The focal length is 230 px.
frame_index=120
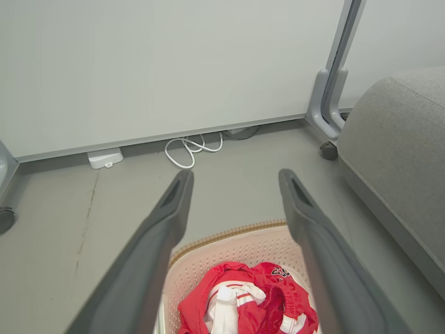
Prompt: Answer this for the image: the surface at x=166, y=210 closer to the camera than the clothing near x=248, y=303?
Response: Yes

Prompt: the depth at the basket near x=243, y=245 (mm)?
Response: 413 mm

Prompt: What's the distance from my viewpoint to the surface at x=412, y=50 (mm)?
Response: 720 mm

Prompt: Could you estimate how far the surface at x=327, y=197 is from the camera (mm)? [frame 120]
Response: 630 mm

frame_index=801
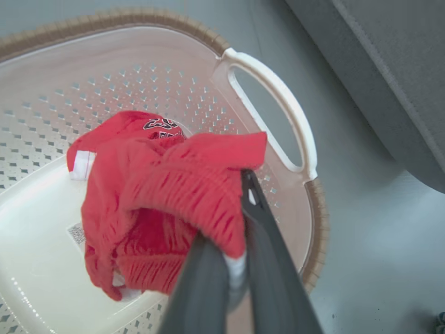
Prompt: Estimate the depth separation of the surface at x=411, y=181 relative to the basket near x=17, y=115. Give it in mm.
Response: 179 mm

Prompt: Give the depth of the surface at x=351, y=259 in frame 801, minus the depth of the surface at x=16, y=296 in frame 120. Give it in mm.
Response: -149 mm

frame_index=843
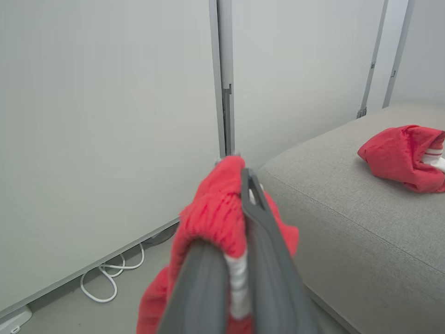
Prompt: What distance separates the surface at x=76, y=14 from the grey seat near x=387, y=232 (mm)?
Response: 731 mm

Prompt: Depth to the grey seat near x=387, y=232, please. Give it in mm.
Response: 362 mm

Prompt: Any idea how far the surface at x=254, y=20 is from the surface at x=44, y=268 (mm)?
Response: 939 mm

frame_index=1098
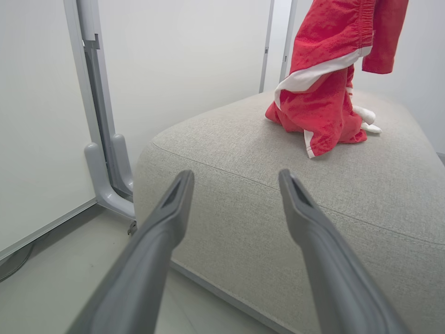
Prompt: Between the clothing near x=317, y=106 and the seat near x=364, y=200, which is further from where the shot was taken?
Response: The clothing

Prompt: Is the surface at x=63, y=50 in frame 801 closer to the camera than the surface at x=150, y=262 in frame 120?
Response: No

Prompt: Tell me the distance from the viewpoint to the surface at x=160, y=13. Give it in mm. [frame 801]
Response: 162 mm

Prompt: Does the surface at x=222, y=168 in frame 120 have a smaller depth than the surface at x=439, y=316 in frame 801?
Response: No

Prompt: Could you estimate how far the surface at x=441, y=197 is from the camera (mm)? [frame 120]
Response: 338 mm

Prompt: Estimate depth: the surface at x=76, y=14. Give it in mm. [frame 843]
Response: 466 mm

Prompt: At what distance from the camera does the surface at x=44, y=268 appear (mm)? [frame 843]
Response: 620 mm

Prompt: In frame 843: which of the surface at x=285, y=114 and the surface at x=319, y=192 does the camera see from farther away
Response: The surface at x=285, y=114

